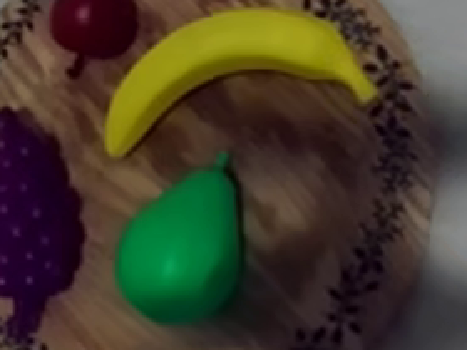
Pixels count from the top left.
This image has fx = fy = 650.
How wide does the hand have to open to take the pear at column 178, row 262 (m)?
Approximately 0.058 m

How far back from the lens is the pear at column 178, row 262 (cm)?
Approximately 29.5 cm

